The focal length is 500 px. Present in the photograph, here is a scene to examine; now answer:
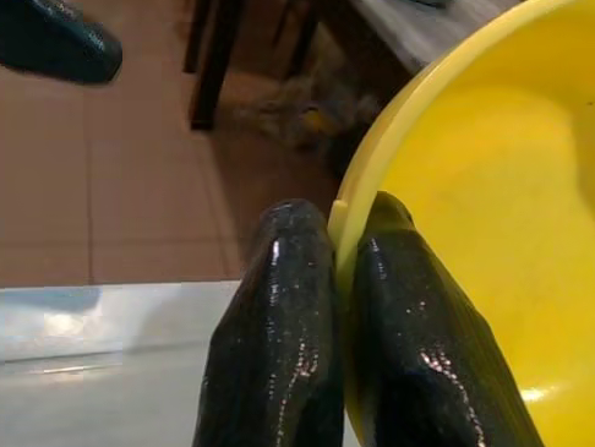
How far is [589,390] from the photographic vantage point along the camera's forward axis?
14.3 centimetres

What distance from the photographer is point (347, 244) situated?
78 millimetres

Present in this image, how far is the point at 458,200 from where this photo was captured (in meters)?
0.124

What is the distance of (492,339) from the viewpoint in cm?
6.3

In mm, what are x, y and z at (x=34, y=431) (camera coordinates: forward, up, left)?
(143, -57, 72)

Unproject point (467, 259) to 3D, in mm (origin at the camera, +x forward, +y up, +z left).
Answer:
(128, -9, -44)

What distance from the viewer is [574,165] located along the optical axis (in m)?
0.132

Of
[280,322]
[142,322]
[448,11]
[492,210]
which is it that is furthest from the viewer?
[448,11]

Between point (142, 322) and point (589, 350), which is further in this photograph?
point (142, 322)

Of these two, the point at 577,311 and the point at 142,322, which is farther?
the point at 142,322

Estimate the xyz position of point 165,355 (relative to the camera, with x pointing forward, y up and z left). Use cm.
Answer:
(17.2, -4.4, 4.4)

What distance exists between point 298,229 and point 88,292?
0.131 metres

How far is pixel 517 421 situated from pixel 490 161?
8.2 cm

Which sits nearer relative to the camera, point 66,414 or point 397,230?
point 397,230

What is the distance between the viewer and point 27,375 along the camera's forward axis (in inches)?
6.02

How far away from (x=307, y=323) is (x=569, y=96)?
0.337ft

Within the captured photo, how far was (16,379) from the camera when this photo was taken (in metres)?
0.151

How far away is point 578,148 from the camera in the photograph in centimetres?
13.0

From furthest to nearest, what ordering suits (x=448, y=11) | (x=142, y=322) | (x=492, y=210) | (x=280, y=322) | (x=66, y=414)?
(x=448, y=11)
(x=142, y=322)
(x=66, y=414)
(x=492, y=210)
(x=280, y=322)

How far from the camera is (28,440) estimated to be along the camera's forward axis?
0.141 m

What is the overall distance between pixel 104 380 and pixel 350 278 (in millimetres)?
113

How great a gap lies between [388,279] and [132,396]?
120 mm

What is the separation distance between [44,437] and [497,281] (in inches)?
5.15
